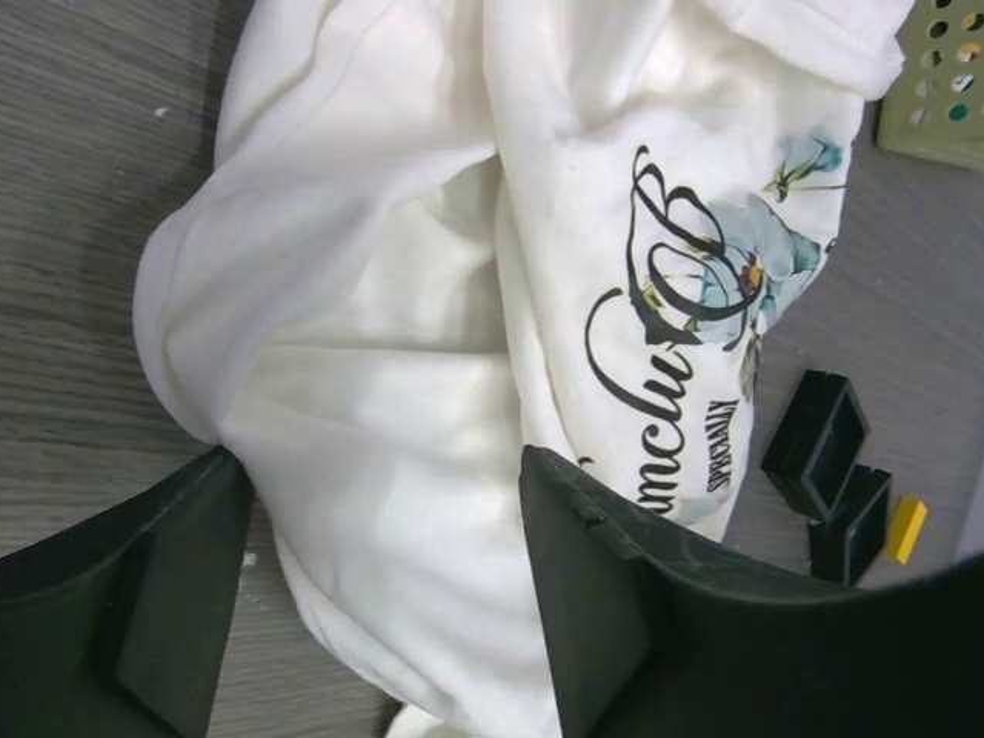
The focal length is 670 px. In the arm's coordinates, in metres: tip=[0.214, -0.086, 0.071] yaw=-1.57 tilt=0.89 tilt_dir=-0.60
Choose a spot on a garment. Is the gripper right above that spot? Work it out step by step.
Garment: pixel (488, 254)
Going straight down, the gripper lands at: (340, 435)
Offset right in the picture ≈ 0.060 m
Offset up in the picture ≈ 0.044 m
Picture right, in the arm's axes = (cos(yaw), sin(yaw)) = (cos(-1.57), sin(-1.57)) = (0.001, -1.000)
Picture up, in the arm's axes = (-sin(yaw), cos(yaw)) = (1.000, 0.001)
Move = offset right · picture right + offset up · picture up = 0.060 · (0.001, -1.000) + 0.044 · (1.000, 0.001) = (0.044, -0.060) m
Target = tip + move = (0.214, -0.086) + (0.044, -0.060) = (0.258, -0.146) m
Length of the move = √(0.044² + (-0.060)²) = 0.074 m
Lined up (within 0.02 m)? 0.074 ≥ 0.02, so no
